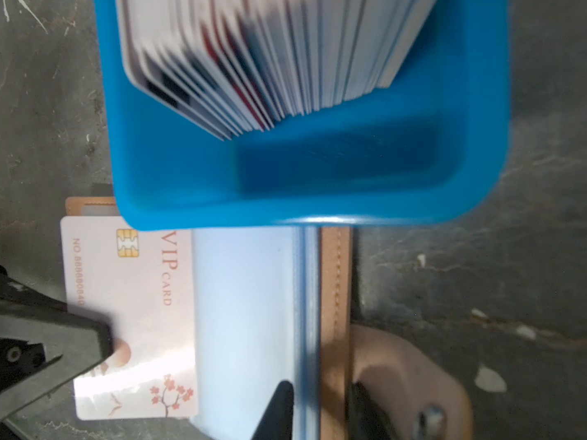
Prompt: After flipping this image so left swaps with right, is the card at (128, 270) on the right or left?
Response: Right

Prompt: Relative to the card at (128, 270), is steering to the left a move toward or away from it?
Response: Toward

